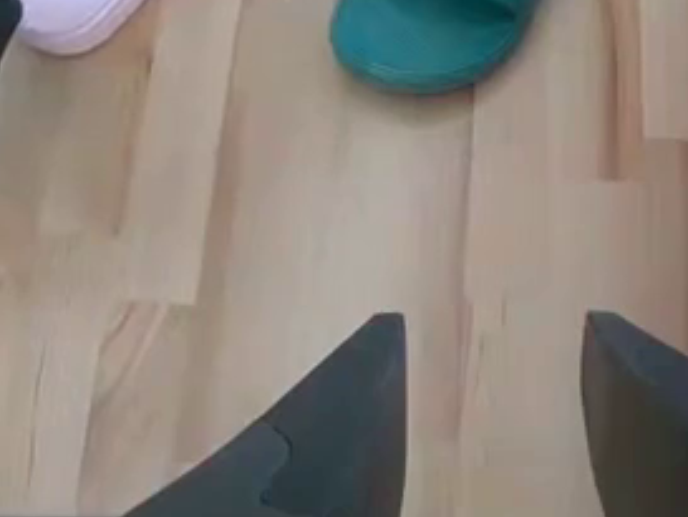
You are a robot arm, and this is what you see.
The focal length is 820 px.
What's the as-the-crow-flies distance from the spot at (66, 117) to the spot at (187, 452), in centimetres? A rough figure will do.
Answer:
Approximately 20 centimetres.
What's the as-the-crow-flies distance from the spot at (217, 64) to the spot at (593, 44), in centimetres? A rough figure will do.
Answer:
Approximately 21 centimetres.
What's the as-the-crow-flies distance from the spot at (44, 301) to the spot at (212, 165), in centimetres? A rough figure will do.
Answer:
Approximately 11 centimetres.
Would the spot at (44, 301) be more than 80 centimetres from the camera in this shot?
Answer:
Nope.
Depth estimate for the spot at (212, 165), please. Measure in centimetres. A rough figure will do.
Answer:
Maybe 46 centimetres.
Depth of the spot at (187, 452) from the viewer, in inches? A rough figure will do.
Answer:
That's 17 inches.
